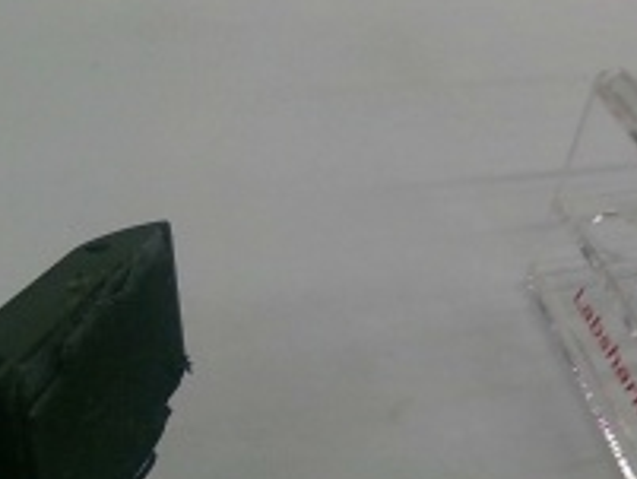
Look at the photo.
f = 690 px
Query: What distance is the point at <251, 131> from the camera at? Answer in a sentence.
Result: From where the picture was taken, the point at <251, 131> is about 24.9 centimeters away.
Query: Tell me which of the point at <572, 413> and the point at <141, 344> is more distant from the lens. Answer in a sentence.
Result: Of the point at <572, 413> and the point at <141, 344>, the more remote from the camera is the point at <572, 413>.
Query: Depth of the point at <572, 128> from the viewer? Answer in a sentence.
Result: The distance from the camera to the point at <572, 128> is 25.9 centimeters.
